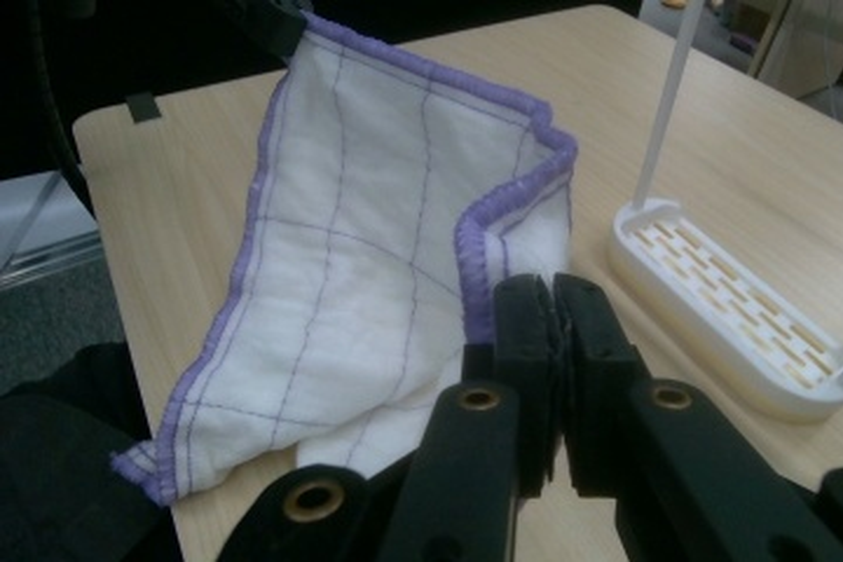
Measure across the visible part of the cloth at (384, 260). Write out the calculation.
Physical size ~ 17.4 cm
Edges: (298, 460), (465, 76)
Size in the image = sqrt((465 - 298)**2 + (460 - 76)**2) = 419 px
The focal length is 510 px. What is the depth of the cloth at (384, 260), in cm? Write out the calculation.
Depth = focal length * physical size / size in the image = 510 * 17.4 / 419 = 21.2 cm
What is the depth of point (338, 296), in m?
0.23
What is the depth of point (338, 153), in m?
0.21
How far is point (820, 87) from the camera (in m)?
1.83
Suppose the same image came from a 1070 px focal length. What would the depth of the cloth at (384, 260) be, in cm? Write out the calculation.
Depth = focal length * physical size / size in the image = 1070 * 17.4 / 419 = 44.4 cm
